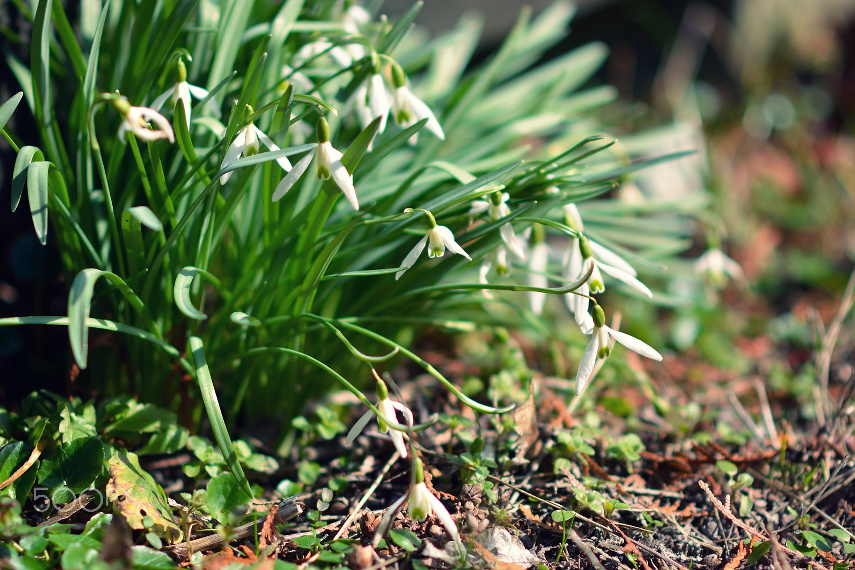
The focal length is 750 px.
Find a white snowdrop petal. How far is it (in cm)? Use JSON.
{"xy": [635, 344], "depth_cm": 28.3}
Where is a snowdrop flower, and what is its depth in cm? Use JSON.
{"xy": [419, 507], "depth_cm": 26.8}
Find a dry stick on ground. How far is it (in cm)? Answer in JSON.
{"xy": [237, 532], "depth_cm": 29.7}
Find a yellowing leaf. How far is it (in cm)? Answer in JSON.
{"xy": [139, 497], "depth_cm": 29.4}
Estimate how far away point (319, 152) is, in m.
0.274
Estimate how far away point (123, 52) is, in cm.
34.4
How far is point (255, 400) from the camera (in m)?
0.366
